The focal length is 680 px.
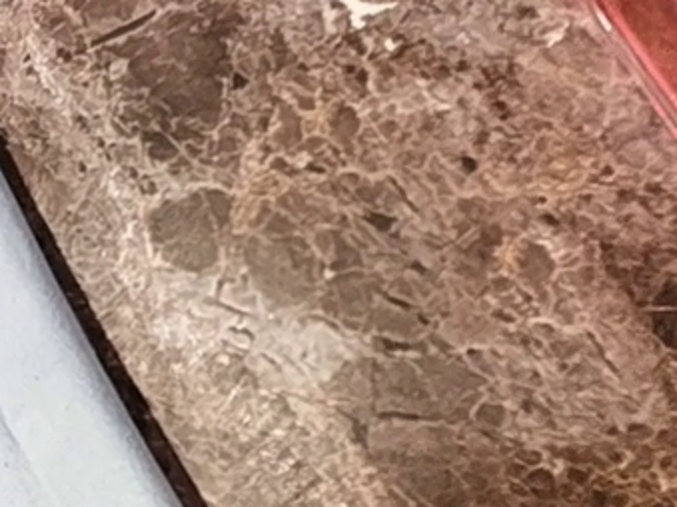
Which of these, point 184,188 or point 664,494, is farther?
point 184,188

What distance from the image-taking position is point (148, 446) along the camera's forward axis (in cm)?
12.0

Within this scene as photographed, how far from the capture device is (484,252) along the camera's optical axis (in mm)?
106

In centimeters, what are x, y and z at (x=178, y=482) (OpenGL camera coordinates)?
(-2.9, -4.1, -11.7)

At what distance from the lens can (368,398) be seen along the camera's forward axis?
0.356 ft

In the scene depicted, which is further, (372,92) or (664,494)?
(372,92)

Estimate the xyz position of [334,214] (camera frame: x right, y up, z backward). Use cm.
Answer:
(-0.1, 0.7, -11.5)

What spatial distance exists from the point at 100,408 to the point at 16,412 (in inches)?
0.94

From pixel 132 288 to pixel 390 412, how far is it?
54 millimetres

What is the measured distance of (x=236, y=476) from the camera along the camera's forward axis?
0.113 meters

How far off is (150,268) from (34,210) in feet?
0.112

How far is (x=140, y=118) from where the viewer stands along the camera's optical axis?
13.1 centimetres

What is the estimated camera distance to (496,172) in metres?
0.108

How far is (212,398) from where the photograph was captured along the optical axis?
0.117 metres

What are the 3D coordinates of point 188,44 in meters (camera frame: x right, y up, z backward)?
(-0.029, 0.042, -0.130)

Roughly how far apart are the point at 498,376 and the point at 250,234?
4.9cm

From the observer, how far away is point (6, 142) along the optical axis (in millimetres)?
142

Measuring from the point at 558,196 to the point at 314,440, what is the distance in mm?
56

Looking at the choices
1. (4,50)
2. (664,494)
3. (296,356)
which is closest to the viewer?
(664,494)

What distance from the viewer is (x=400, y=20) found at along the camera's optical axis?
0.383 ft

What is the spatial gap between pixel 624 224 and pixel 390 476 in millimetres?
54

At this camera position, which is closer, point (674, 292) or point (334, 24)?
point (674, 292)

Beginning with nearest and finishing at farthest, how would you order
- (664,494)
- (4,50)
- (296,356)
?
(664,494) < (296,356) < (4,50)
